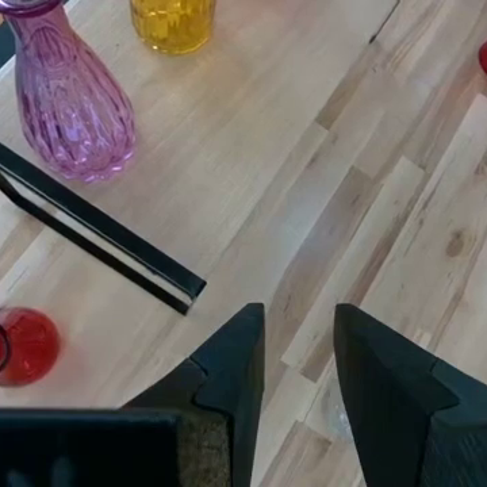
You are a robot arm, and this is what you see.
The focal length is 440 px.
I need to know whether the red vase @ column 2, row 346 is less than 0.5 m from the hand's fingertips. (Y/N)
Y
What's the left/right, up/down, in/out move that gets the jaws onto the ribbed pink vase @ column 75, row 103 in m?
left by 0.114; up by 0.048; forward by 0.153
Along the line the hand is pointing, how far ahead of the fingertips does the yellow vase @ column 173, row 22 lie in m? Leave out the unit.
0.241
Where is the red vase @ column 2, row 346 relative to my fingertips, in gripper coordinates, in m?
left by 0.200; down by 0.118; forward by 0.172
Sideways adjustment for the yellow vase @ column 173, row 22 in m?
left by 0.074
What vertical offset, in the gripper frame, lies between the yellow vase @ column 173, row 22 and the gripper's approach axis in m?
up by 0.099
